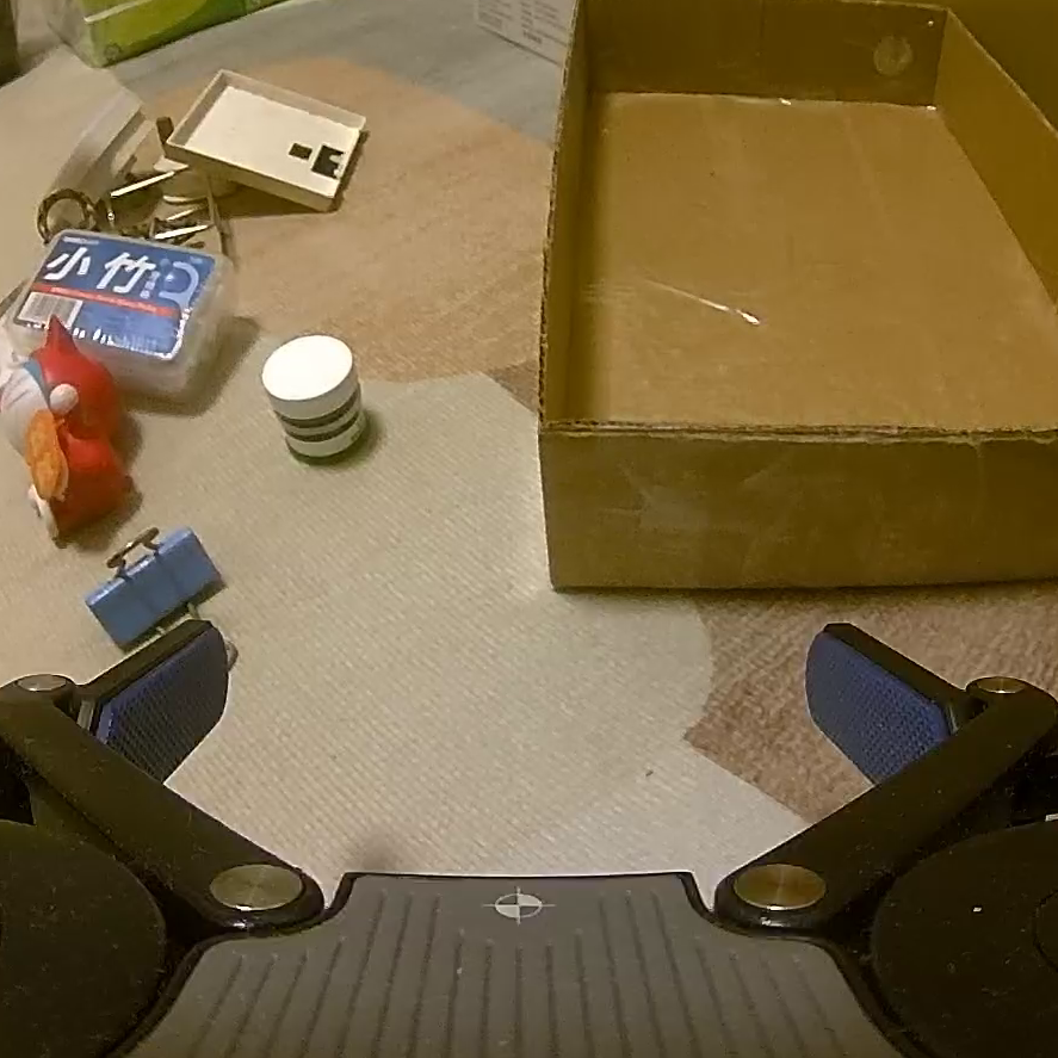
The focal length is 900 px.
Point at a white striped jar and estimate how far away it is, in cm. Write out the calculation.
Position in the image: (317, 400)
Edge pixels: (297, 337), (337, 458)
Size in pixels = √((337 − 297)² + (458 − 337)²) = 127 px
True size ≈ 4.3 cm
Depth = focal length × true size ÷ size in pixels = 900 × 4.3 ÷ 127 = 30.5 cm
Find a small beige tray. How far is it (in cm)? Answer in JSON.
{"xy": [270, 155], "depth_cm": 42.5}
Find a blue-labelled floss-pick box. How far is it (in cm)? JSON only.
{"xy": [127, 298], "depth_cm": 31.2}
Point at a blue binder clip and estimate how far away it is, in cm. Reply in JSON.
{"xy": [156, 585], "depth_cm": 24.8}
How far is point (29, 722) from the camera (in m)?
0.076
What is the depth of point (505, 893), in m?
0.058
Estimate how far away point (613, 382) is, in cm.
31.2
